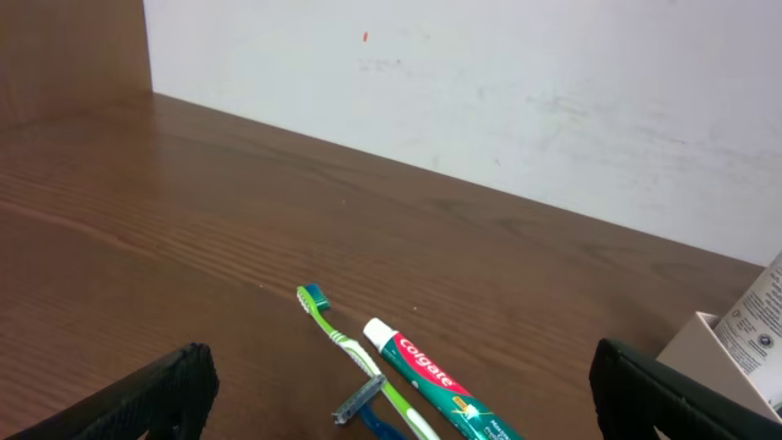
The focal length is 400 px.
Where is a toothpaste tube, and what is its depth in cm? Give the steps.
Location: (477, 422)
Edge pixels: (428, 399), (448, 376)
Span in the image = √((448 − 428)² + (399 − 376)²) = 30 px
Real span ≈ 2.1 cm
Depth = focal length × real span ÷ span in the image = 400 × 2.1 ÷ 30 = 28.0 cm
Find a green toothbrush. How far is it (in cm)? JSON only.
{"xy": [313, 300], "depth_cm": 32.7}
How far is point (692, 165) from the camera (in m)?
0.538
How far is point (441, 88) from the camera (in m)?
0.564
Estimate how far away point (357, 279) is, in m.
0.375
